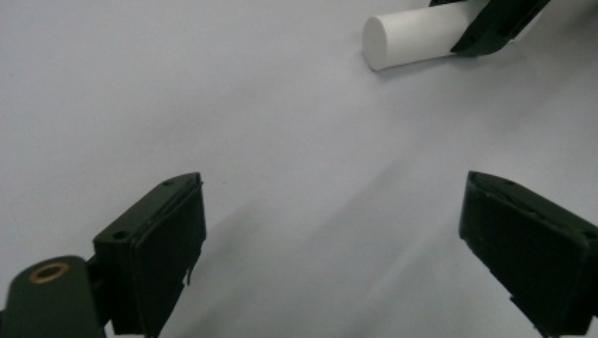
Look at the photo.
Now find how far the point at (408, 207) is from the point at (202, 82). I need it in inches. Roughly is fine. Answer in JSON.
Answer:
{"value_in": 4}
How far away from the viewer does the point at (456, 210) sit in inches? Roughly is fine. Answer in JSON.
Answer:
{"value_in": 5}
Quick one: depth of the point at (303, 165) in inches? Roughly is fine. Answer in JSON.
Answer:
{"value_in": 5}
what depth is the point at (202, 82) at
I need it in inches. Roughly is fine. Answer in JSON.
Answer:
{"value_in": 6}
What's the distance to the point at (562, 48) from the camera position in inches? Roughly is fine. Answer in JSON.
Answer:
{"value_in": 7}
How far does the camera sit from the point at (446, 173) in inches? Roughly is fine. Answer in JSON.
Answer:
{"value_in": 5}
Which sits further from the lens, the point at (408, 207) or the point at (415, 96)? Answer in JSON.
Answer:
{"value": "point at (415, 96)"}
